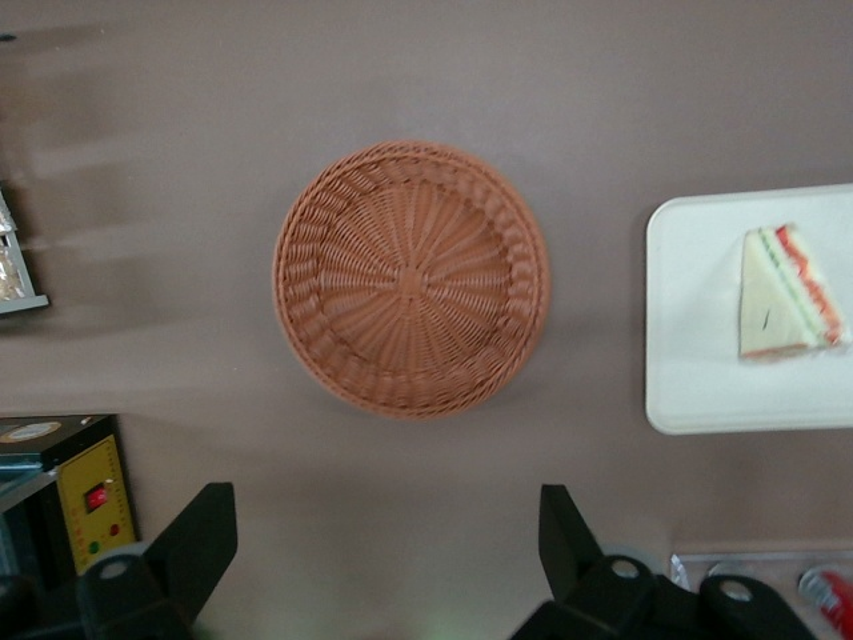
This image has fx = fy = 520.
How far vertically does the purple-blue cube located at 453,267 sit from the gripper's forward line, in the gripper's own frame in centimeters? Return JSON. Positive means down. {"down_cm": null}
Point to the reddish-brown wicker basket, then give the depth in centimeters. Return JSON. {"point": [409, 278], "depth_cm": 58.1}
